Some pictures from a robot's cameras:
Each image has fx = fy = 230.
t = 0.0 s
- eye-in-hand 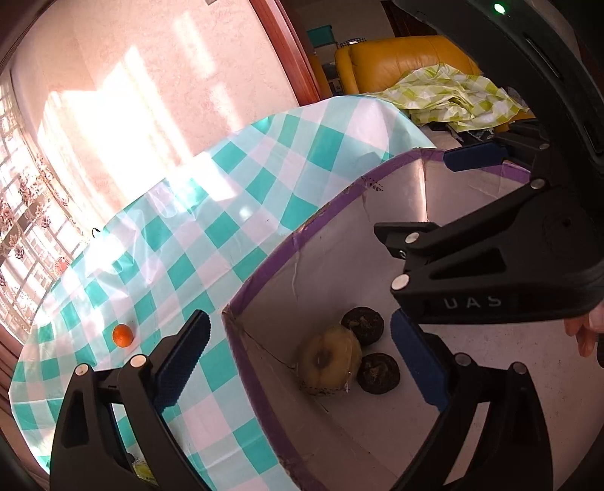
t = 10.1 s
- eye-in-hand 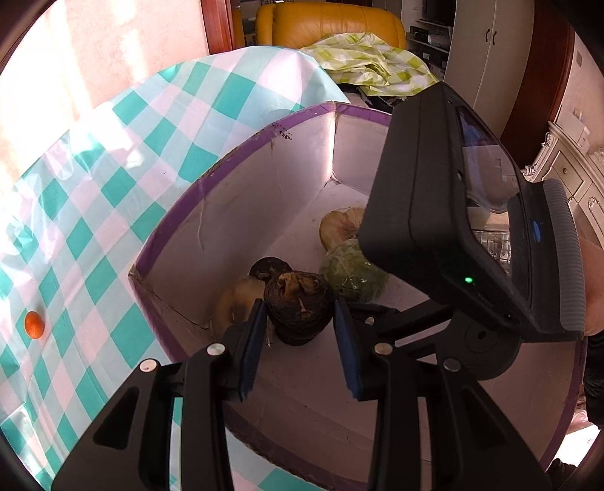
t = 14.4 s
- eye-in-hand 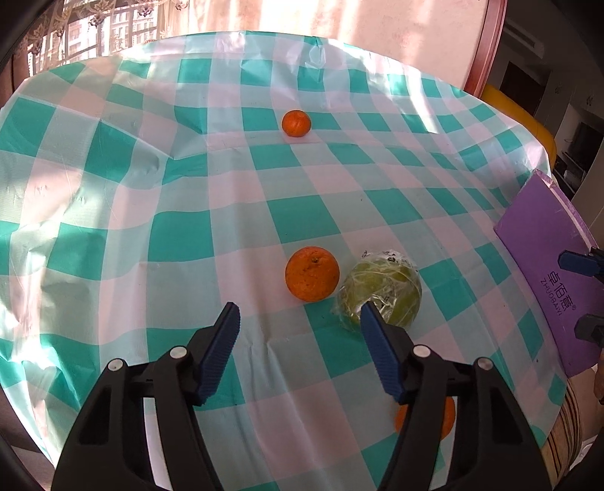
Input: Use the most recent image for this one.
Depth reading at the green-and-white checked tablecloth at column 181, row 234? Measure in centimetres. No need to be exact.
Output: Approximately 18 cm.
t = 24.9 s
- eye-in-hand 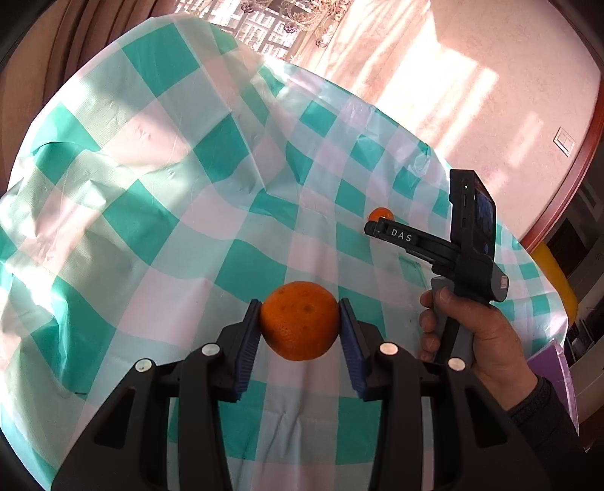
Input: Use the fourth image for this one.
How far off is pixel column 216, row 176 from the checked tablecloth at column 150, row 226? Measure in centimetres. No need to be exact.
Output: Around 8 cm, point to point.
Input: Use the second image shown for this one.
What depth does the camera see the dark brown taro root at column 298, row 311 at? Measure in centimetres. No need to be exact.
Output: 11 cm from the camera.
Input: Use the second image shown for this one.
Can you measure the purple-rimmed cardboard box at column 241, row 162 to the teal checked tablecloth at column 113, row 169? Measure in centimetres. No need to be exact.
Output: About 31 cm apart.
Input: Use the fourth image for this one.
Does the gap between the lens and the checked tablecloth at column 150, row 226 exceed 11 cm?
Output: yes
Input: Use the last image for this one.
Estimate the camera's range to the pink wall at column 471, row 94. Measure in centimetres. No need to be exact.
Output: It's about 59 cm away.
